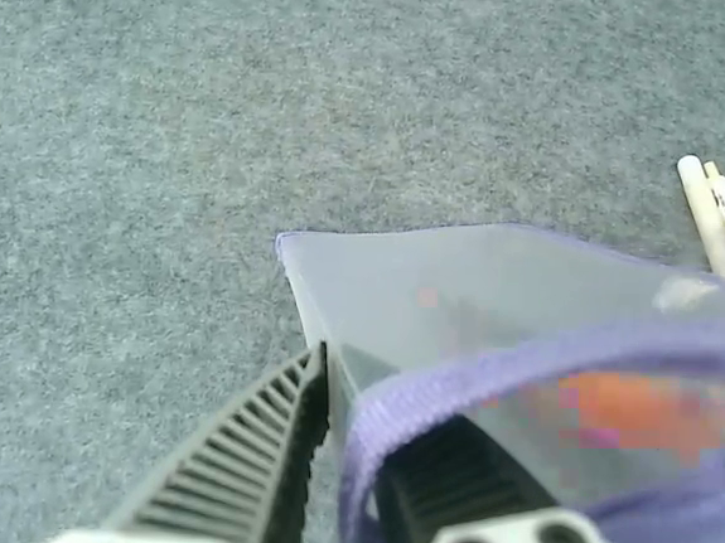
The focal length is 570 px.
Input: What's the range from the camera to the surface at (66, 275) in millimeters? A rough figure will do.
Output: 292
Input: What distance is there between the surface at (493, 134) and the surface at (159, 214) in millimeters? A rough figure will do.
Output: 190
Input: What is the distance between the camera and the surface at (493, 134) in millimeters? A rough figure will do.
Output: 324
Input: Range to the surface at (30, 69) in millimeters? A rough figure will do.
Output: 336
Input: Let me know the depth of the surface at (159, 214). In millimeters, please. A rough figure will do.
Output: 304
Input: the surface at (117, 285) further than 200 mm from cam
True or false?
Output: true
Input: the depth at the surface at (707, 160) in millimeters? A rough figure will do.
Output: 319
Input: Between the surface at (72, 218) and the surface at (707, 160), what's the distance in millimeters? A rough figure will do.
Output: 349
